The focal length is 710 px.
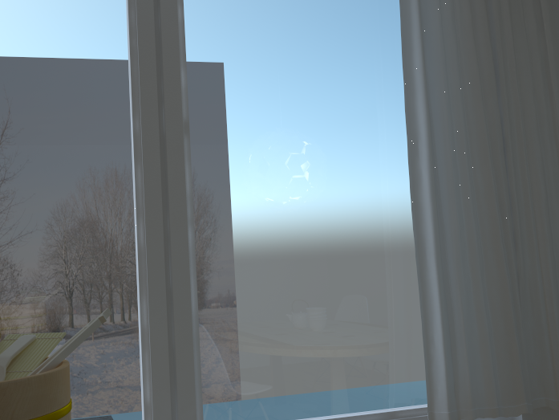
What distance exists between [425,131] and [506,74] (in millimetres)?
456

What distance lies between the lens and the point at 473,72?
2839mm

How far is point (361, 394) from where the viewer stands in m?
2.75

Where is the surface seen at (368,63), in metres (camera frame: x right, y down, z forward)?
(0.36, -0.59, 2.89)

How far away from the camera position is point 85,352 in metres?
2.43

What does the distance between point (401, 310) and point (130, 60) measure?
1.42m

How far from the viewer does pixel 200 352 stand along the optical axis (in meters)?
2.56

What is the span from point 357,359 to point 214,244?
712mm

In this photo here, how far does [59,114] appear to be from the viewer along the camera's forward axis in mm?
2471

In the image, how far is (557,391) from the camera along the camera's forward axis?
2.80 meters

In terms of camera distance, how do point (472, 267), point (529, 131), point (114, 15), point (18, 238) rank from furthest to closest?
point (529, 131) → point (472, 267) → point (114, 15) → point (18, 238)

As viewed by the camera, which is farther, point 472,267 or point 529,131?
point 529,131

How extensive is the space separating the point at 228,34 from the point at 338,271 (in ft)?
3.29

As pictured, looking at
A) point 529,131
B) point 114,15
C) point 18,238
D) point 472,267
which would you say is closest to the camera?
point 18,238

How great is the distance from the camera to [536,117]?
9.61ft

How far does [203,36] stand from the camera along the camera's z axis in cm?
267

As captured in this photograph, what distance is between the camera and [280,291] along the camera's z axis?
2.68 metres

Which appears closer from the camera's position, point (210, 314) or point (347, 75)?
point (210, 314)

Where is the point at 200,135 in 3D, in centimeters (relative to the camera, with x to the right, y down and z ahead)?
(-30, -28, 263)

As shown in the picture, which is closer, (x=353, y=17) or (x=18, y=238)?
(x=18, y=238)

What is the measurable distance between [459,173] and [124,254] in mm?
1307

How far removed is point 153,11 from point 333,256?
1.15 meters

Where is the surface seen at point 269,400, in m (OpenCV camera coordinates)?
(-0.04, 0.70, 2.63)
